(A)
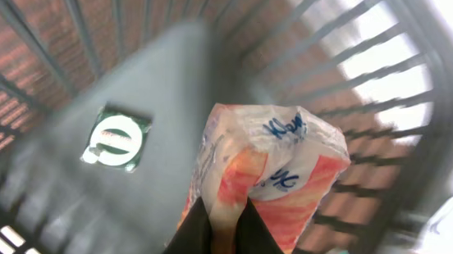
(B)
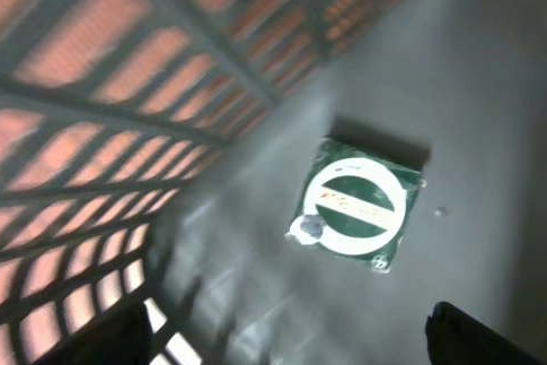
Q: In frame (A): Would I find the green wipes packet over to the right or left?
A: Left.
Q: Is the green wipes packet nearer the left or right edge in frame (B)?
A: Right.
